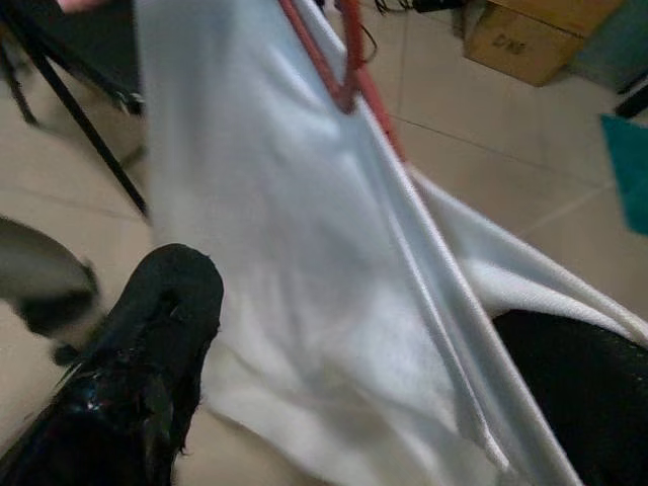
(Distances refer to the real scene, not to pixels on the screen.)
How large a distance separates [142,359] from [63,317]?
57.0 cm

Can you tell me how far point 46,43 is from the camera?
25.35 inches

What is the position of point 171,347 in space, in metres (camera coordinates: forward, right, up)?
(0.070, -0.026, -0.019)

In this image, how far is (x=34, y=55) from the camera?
0.653 m

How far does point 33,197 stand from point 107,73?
0.416 m

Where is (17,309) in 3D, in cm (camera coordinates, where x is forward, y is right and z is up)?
(48.8, -36.8, -8.5)

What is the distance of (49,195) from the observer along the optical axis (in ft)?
2.944

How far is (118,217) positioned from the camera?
2.983ft

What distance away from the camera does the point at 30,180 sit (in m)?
0.901

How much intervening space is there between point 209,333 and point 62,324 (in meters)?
0.569

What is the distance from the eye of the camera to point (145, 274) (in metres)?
0.085

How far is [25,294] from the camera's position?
1.536ft

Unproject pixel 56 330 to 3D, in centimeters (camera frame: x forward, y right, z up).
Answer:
(54.2, -35.9, -12.3)

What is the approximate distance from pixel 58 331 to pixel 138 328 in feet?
1.948

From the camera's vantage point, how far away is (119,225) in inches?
35.61

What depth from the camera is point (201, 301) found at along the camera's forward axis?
0.270ft

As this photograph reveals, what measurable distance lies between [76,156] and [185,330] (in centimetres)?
103.8
